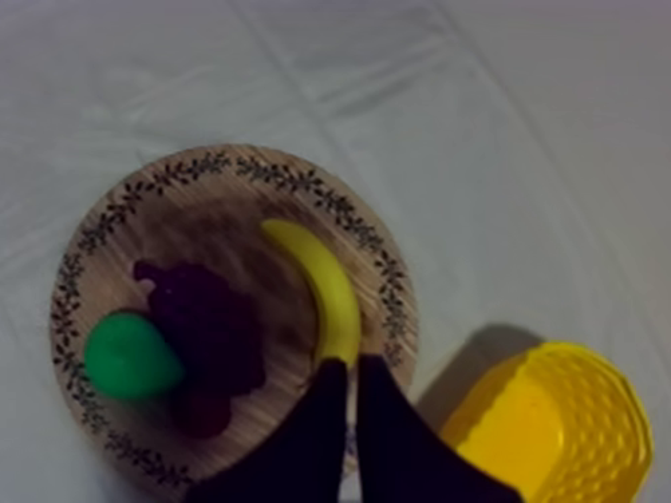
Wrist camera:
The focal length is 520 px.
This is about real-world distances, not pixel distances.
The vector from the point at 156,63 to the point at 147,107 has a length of 1.9 in.
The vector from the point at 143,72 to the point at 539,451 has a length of 20.4 in.
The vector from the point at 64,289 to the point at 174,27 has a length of 10.6 in.
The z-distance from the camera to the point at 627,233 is 19.6 in.
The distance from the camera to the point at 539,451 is 17.5 in.
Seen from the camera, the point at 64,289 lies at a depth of 15.1 in.
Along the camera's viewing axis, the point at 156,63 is 17.8 in out.
